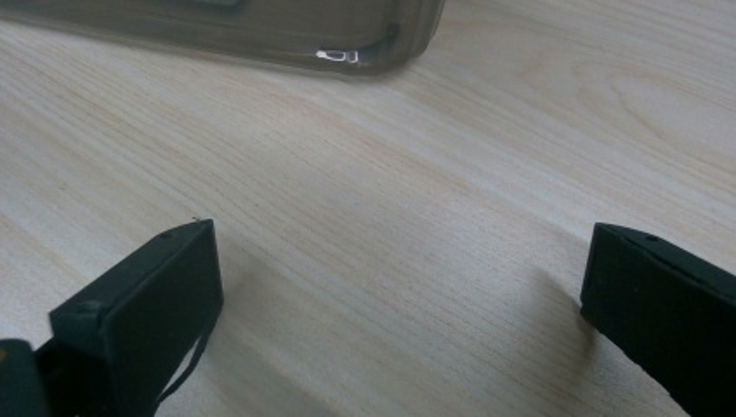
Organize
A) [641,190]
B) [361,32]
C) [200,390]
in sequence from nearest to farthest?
1. [200,390]
2. [641,190]
3. [361,32]

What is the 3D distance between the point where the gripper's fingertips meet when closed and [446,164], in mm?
28

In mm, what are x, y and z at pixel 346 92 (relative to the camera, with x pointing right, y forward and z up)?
(-7, 131, 41)

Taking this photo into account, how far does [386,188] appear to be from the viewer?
0.372 ft

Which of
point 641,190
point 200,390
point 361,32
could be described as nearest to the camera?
point 200,390

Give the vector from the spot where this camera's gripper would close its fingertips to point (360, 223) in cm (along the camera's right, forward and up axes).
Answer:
(-1.1, -0.5, 0.4)

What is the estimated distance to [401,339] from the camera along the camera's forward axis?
0.09 meters

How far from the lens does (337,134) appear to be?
0.12 metres

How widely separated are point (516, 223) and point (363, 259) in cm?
4.6

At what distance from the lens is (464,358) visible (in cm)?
9.2

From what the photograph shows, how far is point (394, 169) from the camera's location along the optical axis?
0.12 metres

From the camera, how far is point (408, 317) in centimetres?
9.6

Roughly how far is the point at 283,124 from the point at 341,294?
2.36 inches

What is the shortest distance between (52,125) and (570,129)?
170 mm

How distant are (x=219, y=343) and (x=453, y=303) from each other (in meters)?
0.06

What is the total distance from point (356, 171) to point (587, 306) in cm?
7.1

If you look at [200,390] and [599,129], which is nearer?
[200,390]

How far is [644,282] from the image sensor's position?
0.233 feet

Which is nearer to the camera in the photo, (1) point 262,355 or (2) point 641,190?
(1) point 262,355

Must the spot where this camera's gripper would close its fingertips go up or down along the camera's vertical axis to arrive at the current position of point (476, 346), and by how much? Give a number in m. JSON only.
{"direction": "down", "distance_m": 0.026}

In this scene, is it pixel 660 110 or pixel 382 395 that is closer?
pixel 382 395

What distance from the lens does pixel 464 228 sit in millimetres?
108

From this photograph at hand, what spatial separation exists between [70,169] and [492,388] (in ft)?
0.44

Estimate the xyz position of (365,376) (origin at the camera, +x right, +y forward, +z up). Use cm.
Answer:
(0.0, 8.9, -3.9)

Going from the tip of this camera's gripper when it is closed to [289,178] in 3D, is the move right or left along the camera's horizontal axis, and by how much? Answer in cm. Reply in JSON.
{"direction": "left", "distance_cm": 3.2}

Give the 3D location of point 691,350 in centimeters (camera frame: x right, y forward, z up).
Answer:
(5.5, 6.4, -2.4)

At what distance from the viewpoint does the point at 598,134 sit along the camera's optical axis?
0.412 ft
